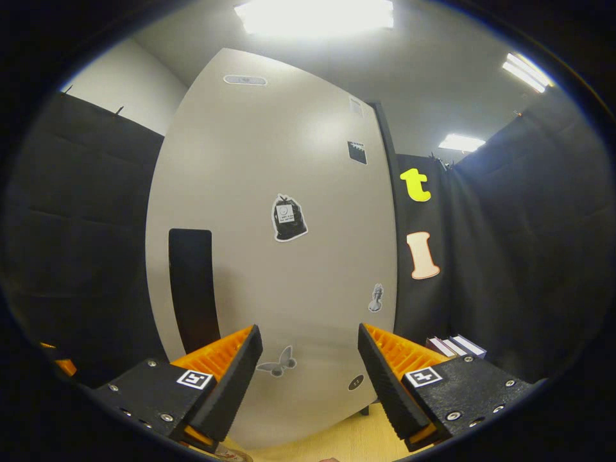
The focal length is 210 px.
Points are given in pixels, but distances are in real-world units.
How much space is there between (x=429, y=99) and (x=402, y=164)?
1616 mm

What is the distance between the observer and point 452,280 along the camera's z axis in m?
0.894

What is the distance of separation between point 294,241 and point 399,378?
0.570 feet

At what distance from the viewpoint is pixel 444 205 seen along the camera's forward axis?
1086 millimetres

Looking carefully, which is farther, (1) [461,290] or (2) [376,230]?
(1) [461,290]

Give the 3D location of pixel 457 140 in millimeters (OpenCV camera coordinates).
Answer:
(2264, -1584, 2205)

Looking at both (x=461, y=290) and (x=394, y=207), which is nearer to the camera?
(x=394, y=207)

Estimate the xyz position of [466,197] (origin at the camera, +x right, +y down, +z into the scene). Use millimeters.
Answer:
(950, -237, 954)

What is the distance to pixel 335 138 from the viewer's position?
0.915 feet

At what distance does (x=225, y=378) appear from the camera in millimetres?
70

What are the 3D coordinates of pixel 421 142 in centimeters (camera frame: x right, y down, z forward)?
(181.7, -163.8, 266.2)

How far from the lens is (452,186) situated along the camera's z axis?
1085 mm

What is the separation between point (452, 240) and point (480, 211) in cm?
26.4

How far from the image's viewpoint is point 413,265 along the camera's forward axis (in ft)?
3.202

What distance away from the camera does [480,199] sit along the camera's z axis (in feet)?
2.720

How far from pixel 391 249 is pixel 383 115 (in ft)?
1.112

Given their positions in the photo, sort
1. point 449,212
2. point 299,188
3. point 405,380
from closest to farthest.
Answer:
point 405,380, point 299,188, point 449,212

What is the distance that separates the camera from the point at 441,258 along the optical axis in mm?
960

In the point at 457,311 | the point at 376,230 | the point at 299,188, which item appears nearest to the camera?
the point at 299,188

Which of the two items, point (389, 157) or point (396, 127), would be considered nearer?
point (389, 157)

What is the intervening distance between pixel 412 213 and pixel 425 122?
2204mm

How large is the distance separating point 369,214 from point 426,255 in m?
0.895

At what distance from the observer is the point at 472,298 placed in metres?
0.743
